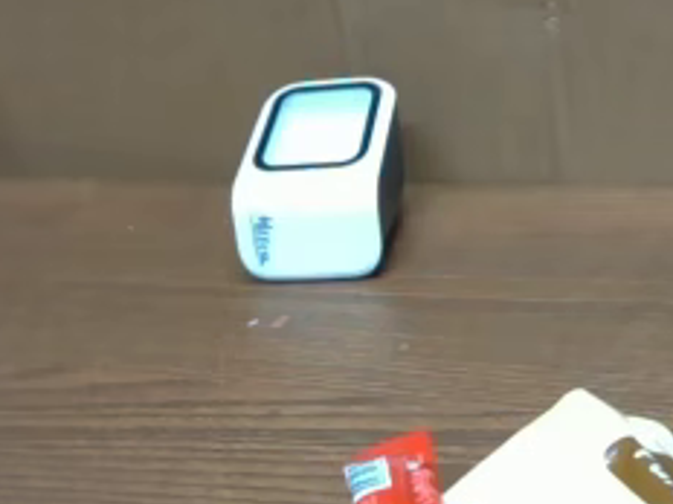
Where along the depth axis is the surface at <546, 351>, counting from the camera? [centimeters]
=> It's roughly 45.4 cm from the lens.
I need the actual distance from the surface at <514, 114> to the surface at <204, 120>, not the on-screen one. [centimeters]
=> 25.2 cm or so.
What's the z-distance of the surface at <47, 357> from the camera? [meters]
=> Around 0.541 m.
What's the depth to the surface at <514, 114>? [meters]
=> It's roughly 0.627 m from the lens.
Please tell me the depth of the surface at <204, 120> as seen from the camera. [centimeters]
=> Around 74.6 cm.
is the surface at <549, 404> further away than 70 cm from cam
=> No.
